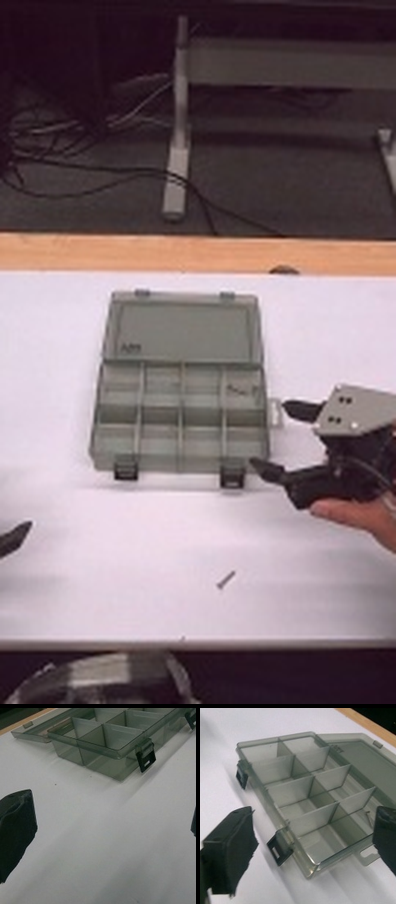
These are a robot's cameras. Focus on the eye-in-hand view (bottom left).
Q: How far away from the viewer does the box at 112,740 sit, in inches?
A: ~9.3 inches.
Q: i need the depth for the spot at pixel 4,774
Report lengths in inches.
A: ~10.5 inches.
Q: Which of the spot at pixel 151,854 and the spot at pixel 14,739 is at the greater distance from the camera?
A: The spot at pixel 14,739.
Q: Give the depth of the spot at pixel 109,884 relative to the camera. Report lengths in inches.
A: ~5.2 inches.
